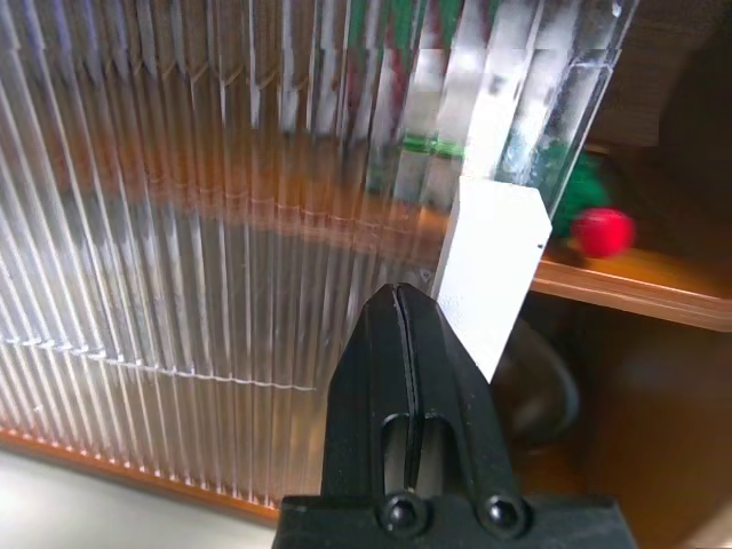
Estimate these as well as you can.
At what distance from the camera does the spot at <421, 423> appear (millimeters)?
It's 70 mm away.
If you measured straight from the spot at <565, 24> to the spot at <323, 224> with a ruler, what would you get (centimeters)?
Somewhere around 8.0 cm.
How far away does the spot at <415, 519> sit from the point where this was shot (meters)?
0.059 m, roughly.
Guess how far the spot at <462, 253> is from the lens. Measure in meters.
It's 0.101 m away.
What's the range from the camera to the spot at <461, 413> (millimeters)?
Looks like 69 mm.
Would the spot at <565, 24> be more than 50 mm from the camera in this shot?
Yes
